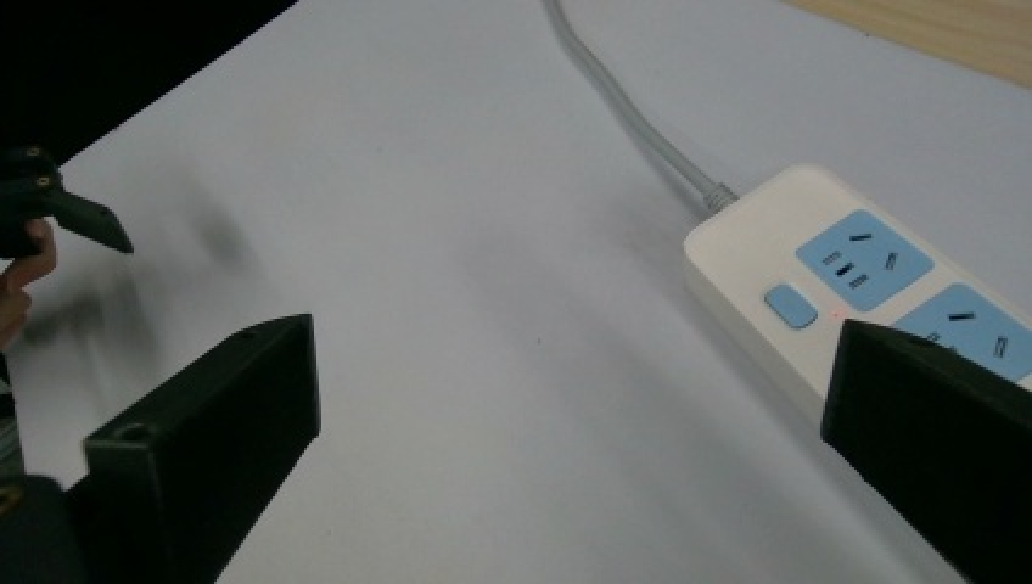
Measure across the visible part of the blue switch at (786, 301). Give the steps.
Physical size: about 1.9 cm
Edges: (771, 287), (809, 324)
Size in the image = sqrt((809 - 771)^2 + (324 - 287)^2) = 53 px
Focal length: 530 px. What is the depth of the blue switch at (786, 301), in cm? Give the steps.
Distance = focal length * physical size / size in the image = 530 * 1.9 / 53 = 19.0 cm
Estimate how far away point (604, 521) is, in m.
0.205
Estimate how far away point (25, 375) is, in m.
0.336
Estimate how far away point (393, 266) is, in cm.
29.6
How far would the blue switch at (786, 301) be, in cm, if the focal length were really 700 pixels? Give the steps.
Distance = focal length * physical size / size in the image = 700 * 1.9 / 53 = 25.1 cm
